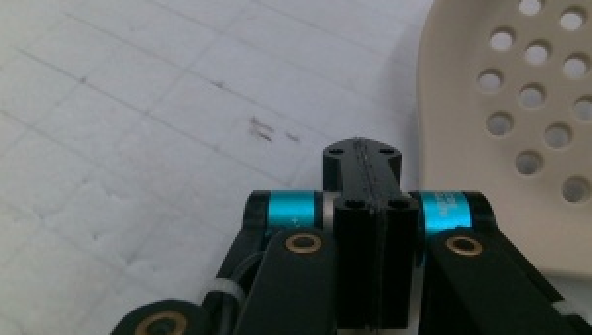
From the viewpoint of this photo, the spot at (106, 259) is 10.4cm away.
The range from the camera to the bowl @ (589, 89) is 9.7cm.
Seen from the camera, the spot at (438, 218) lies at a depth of 7.6cm.
